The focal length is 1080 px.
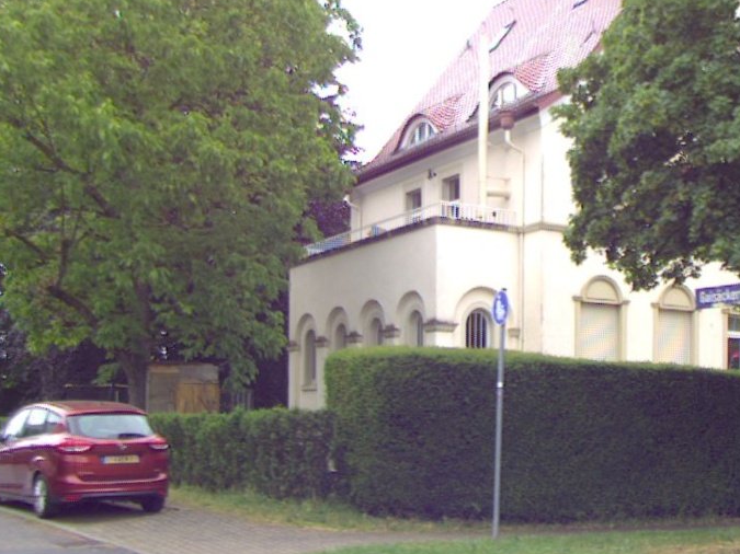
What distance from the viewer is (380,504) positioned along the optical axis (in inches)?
602

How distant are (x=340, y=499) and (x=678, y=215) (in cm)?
666

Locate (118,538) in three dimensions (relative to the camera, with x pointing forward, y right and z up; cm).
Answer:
(1338, -309, -312)

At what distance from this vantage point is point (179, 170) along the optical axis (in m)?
21.9

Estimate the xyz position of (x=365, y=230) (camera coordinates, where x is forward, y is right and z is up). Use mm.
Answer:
(28481, -72, 1141)

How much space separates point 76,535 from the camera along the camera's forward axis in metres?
13.6

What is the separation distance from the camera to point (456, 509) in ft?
50.1

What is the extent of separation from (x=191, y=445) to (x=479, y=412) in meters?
5.48

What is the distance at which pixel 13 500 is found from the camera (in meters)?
16.3

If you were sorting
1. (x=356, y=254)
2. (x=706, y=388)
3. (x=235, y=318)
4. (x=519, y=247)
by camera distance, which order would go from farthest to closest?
(x=356, y=254), (x=519, y=247), (x=235, y=318), (x=706, y=388)

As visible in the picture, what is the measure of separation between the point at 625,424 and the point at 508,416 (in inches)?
82.3

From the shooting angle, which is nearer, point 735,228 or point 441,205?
point 735,228

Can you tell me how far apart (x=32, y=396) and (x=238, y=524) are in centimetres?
2943

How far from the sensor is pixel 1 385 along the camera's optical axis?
47803 mm

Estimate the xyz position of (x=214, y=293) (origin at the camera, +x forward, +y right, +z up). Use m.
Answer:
(22.51, -3.14, -0.37)

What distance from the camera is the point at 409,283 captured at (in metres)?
25.7

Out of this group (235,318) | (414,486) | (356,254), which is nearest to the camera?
(414,486)

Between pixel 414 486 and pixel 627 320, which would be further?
pixel 627 320

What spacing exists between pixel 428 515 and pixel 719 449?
5.30 metres

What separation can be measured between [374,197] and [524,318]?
8.59 metres

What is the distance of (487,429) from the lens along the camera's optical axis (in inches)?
606

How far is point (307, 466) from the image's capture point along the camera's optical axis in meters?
15.6

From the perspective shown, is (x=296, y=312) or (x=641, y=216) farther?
(x=296, y=312)
